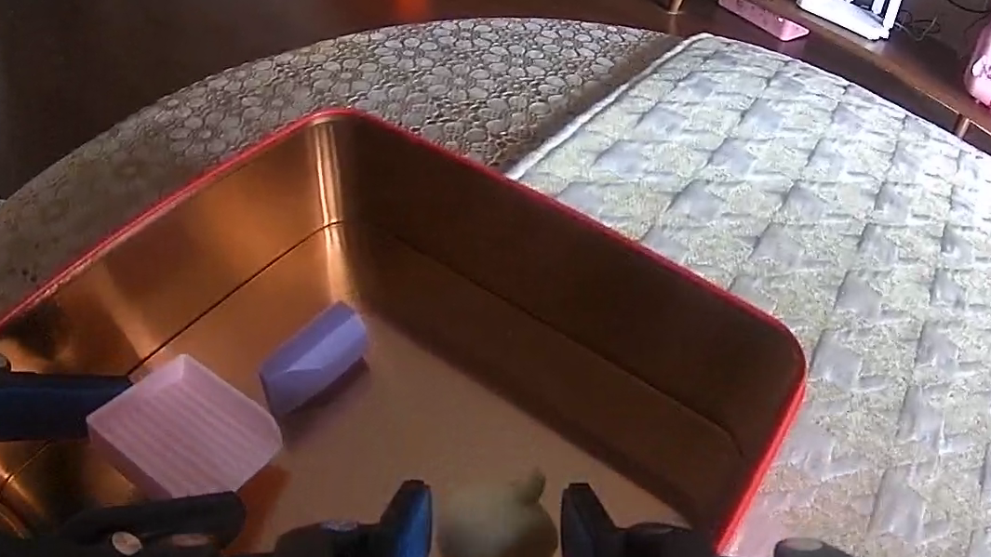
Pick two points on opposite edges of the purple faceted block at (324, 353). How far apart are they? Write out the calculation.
Real span ~ 3.9 cm
Endpoints: (266, 400), (364, 322)
Apparent span = sqrt((364 - 266)**2 + (400 - 322)**2) = 125 px
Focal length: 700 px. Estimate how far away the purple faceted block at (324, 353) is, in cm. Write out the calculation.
Depth = focal length * real span / apparent span = 700 * 3.9 / 125 = 21.8 cm
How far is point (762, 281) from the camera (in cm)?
28.0
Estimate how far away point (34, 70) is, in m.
1.431
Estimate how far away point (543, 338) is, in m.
0.238
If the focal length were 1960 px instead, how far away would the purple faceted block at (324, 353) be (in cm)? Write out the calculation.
Depth = focal length * real span / apparent span = 1960 * 3.9 / 125 = 61.2 cm
